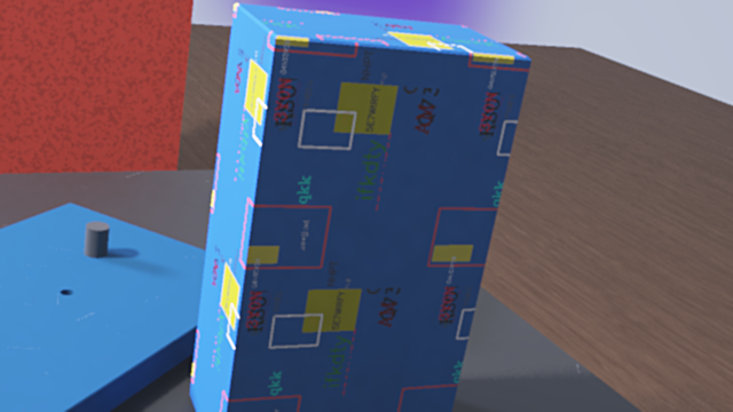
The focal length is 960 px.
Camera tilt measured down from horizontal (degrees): 20
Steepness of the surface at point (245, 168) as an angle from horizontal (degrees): 90
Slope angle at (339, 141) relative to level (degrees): 90
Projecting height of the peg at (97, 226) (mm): 14
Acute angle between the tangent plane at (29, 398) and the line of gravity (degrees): 90
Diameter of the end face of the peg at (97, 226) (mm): 11
